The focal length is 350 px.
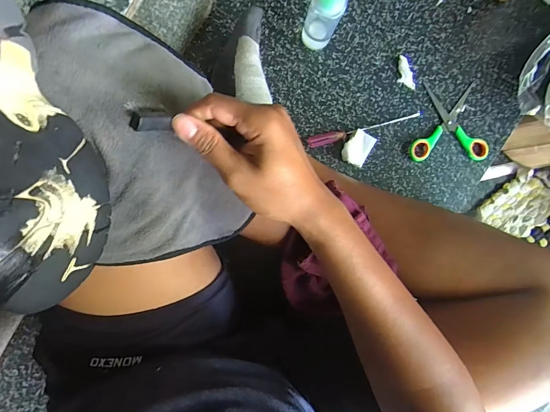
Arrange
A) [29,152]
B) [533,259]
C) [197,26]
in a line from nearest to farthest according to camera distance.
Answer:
[29,152]
[533,259]
[197,26]

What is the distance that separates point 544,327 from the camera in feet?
1.191

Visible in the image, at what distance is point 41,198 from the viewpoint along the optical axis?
23.0cm

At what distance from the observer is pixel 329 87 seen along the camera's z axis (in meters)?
0.536

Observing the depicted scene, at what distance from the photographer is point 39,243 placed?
228mm

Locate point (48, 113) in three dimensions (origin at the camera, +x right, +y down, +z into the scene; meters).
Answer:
(-0.158, -0.065, 0.241)

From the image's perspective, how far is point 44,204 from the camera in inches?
9.11

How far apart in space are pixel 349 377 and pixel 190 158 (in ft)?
1.002

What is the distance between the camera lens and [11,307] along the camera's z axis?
0.221 metres

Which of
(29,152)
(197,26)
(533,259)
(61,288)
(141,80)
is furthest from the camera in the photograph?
(197,26)

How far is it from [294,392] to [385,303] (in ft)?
0.526

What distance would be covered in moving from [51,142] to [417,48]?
1.696ft

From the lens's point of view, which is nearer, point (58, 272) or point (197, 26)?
point (58, 272)

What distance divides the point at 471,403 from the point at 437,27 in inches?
20.11

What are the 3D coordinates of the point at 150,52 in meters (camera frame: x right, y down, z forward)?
(-0.107, -0.133, 0.298)

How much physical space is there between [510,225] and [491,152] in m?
0.249

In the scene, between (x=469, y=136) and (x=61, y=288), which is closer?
(x=61, y=288)

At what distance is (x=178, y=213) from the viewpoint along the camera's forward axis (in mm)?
339

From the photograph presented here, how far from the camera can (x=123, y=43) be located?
0.282 meters

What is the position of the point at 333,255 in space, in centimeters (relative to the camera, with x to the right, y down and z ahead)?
(4.8, 4.1, 28.9)

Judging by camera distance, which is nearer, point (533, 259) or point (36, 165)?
point (36, 165)

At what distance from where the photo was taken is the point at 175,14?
1.427ft

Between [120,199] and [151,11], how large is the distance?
229 mm
